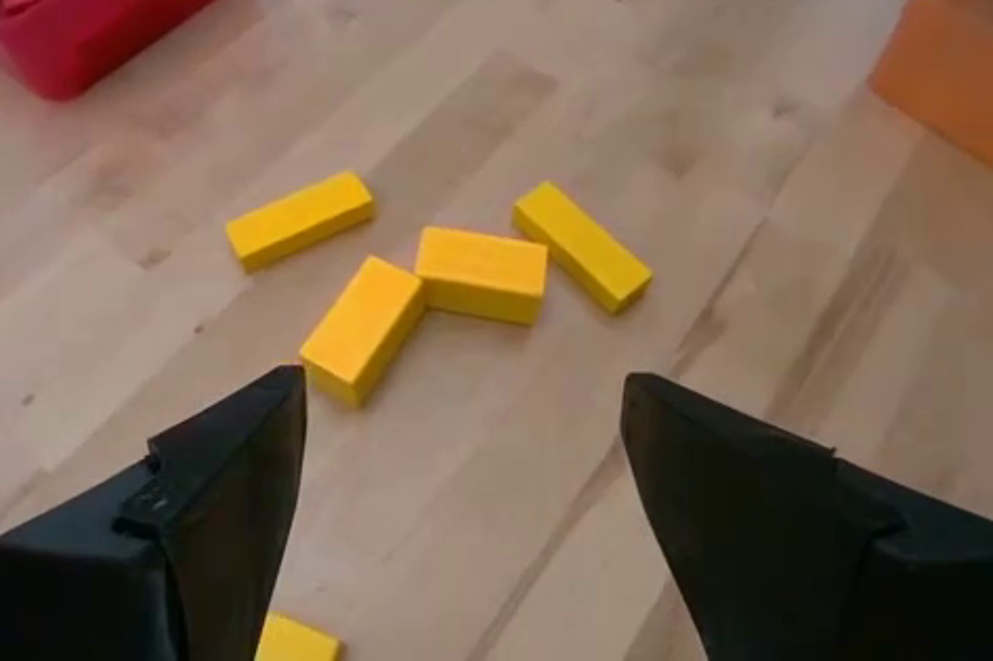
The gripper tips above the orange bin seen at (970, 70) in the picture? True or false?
false
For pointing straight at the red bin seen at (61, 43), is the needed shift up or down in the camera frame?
up
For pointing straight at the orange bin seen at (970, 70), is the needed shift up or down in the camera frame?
up
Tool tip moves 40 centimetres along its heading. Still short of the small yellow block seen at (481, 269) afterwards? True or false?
false
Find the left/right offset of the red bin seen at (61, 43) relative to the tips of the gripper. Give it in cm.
left: 21
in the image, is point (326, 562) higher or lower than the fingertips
lower
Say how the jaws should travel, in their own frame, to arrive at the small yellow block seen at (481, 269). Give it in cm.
right: 3, then down: 4, then forward: 20
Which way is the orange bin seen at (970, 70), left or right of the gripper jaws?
right
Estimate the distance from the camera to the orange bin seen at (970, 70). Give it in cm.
36
